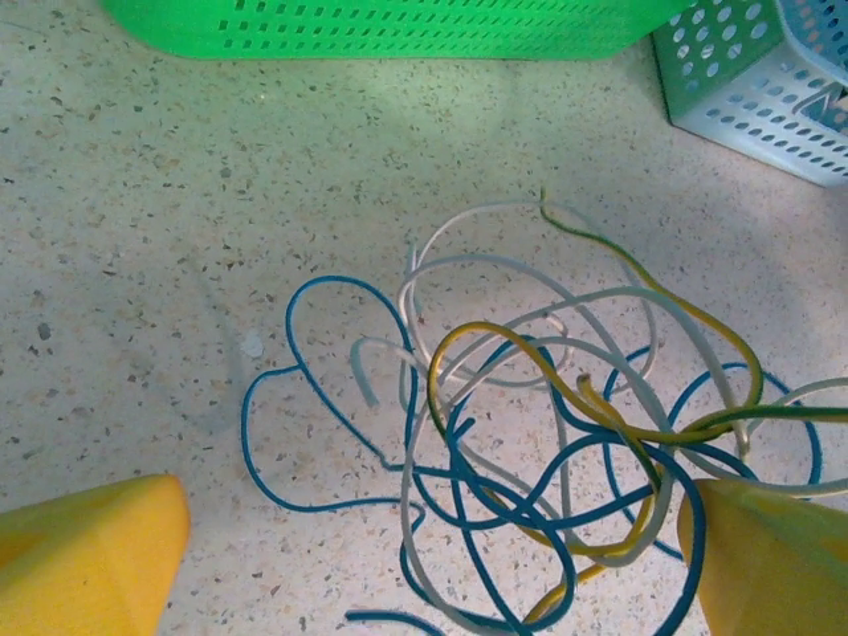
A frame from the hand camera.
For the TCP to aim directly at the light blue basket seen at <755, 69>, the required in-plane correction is 0.19 m to the right and 0.07 m up.
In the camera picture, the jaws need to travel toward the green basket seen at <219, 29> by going up.
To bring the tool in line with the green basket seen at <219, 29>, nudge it left.
